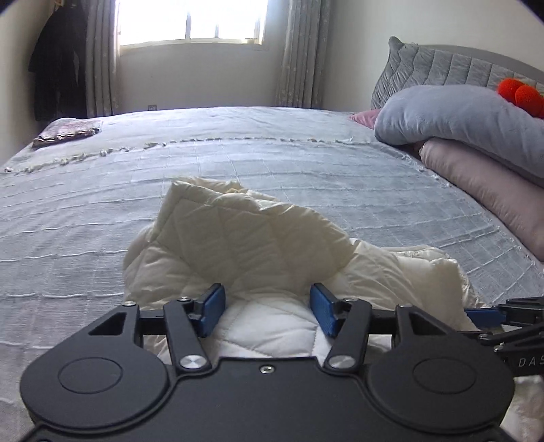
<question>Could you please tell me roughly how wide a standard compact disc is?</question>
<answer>A standard compact disc is about 12 centimetres across.</answer>
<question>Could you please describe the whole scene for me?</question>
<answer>A bed with a grey-blue quilted cover fills much of the view, with a puffy cream garment on it and black gripper parts with blue tips in front. Pillows and a padded headboard are on the right, along with something bright red and fluffy-looking. Behind the bed, grey curtains hang on either side of a bright window in a pale wall.</answer>
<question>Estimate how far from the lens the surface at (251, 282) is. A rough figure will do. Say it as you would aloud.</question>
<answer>one hundred fifty-two millimetres</answer>
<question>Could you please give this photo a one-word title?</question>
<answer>Bedroom</answer>
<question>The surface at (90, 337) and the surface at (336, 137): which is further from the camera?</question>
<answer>the surface at (336, 137)</answer>
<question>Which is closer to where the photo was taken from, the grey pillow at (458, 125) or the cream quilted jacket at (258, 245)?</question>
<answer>the cream quilted jacket</answer>
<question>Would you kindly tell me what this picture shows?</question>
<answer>A cream quilted garment lies bunched up on a bed with a grey-blue cover, with black gripper parts in the foreground.</answer>
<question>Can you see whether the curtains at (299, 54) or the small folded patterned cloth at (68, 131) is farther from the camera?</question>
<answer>the curtains</answer>
